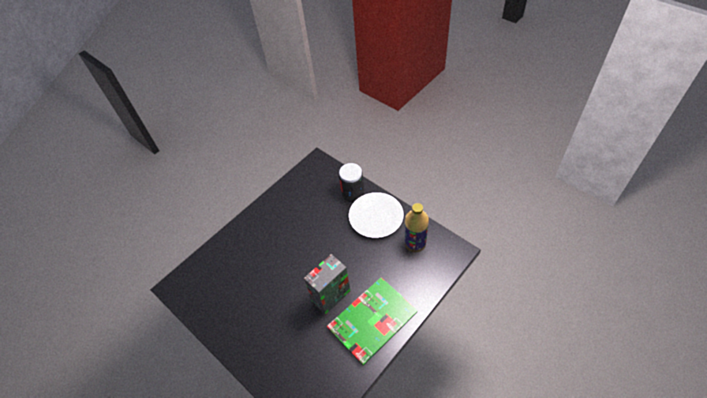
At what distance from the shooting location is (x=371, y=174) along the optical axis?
8.942ft

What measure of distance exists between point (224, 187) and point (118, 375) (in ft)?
3.641

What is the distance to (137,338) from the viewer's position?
223.1cm

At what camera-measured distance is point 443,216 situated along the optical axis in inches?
99.07

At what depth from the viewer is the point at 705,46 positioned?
1.705 m

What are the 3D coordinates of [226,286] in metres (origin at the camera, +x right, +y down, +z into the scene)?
(-0.388, 0.265, 1.428)

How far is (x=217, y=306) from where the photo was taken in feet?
4.564

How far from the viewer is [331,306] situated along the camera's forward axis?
1.341 m

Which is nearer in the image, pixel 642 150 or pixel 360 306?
pixel 360 306

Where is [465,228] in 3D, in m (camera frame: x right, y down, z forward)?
(0.586, 0.155, 2.463)

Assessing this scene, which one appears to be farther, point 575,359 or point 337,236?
point 575,359

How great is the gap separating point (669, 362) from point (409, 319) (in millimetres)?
1414

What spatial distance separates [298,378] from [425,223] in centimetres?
54.7

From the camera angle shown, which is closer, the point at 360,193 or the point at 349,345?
the point at 349,345

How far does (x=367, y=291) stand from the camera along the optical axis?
53.89 inches

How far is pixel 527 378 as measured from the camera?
78.60 inches

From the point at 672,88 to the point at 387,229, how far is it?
134.2 centimetres

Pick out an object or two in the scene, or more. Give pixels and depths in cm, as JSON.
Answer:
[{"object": "book", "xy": [372, 321], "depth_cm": 131.5}, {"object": "box", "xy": [327, 283], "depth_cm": 124.3}, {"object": "plate", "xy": [375, 215], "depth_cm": 153.9}, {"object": "bottle", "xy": [416, 229], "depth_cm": 134.6}]
